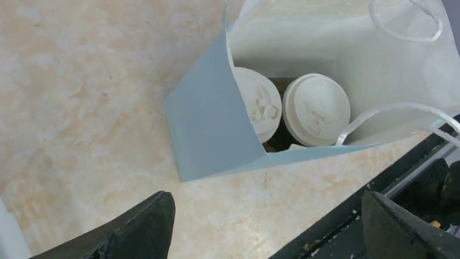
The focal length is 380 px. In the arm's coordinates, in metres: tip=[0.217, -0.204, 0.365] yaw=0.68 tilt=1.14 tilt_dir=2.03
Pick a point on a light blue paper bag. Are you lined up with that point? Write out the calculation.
Light blue paper bag: pixel (200, 129)
Where the gripper would land if lowered vertically: (144, 223)
Offset right in the image ≈ 0.030 m
Offset up in the image ≈ 0.088 m
Image right, in the arm's axes = (cos(yaw), sin(yaw)) = (cos(0.68), sin(0.68)) = (0.778, 0.629)
Image up, in the arm's axes = (-sin(yaw), cos(yaw)) = (-0.629, 0.778)
Move = offset right · image right + offset up · image up = 0.030 · (0.778, 0.629) + 0.088 · (-0.629, 0.778) = (-0.032, 0.087) m
New position = tip + move = (0.217, -0.204) + (-0.032, 0.087) = (0.185, -0.117) m
Length of the move = √((-0.032)² + 0.087²) = 0.093 m
Lined up (within 0.02 m)? 0.093 ≥ 0.02, so no
